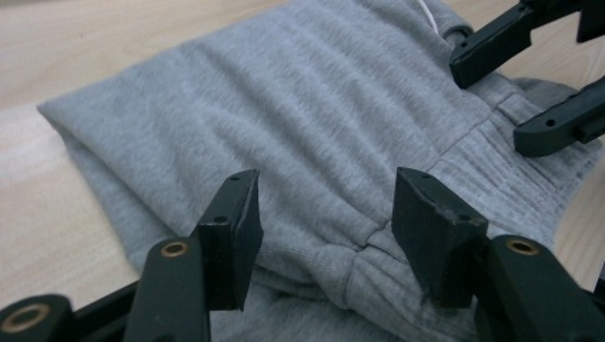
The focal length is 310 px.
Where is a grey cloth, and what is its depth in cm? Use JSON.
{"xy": [311, 96], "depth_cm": 14.5}
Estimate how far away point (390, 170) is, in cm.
11.5
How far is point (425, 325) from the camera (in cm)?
7.7
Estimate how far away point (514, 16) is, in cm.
14.7
